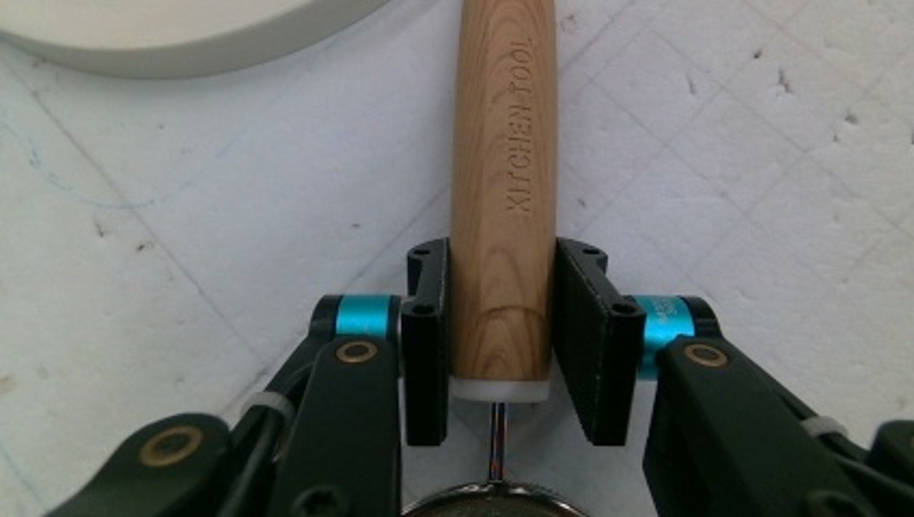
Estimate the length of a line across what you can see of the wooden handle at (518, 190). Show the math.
Actual span ≈ 1.8 cm
Endpoints: (453, 190), (555, 190)
Apparent span = 555 − 453 = 102 px
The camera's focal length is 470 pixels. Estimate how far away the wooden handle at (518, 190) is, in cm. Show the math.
Distance from the camera = focal length × actual span ÷ apparent span = 470 × 1.8 ÷ 102 = 8.3 cm
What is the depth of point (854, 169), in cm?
10.3
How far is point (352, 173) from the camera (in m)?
0.117
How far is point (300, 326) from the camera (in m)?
0.112
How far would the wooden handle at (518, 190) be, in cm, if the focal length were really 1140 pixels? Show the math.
Distance from the camera = focal length × actual span ÷ apparent span = 1140 × 1.8 ÷ 102 = 20.1 cm
